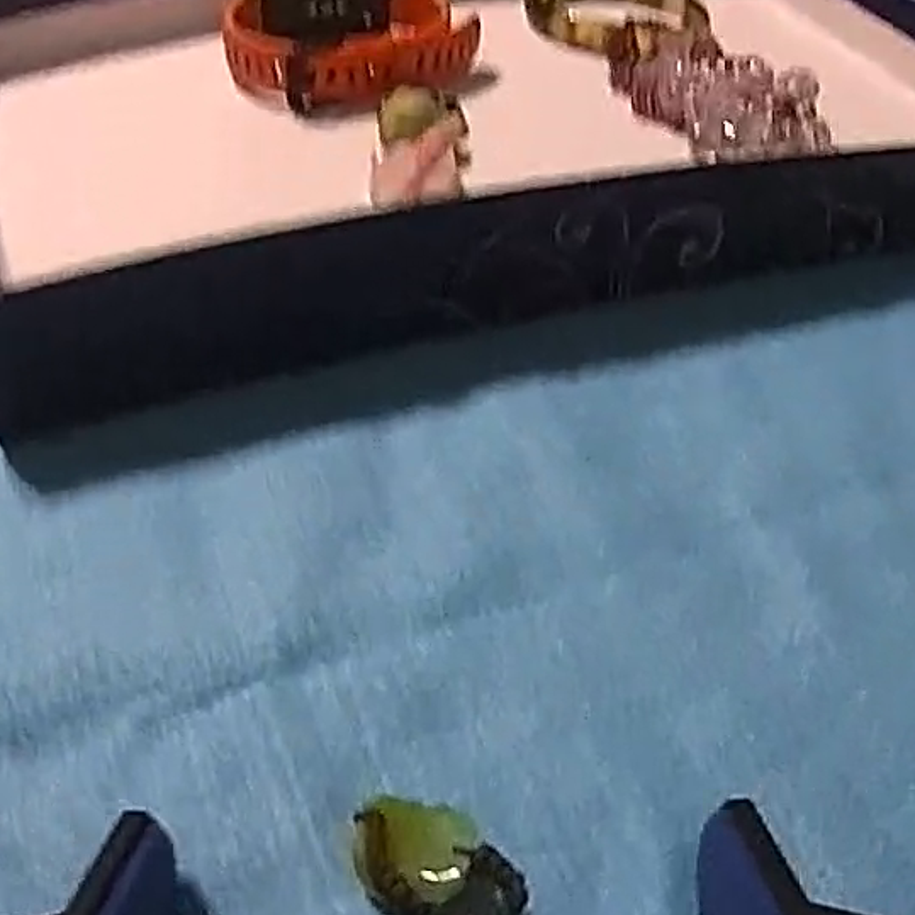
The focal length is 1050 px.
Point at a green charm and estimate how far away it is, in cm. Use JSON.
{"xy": [426, 864], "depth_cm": 12.1}
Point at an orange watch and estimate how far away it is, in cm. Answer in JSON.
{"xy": [323, 21], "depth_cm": 28.7}
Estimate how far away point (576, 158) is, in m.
0.25
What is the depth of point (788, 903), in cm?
9.4
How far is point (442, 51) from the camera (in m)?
0.26
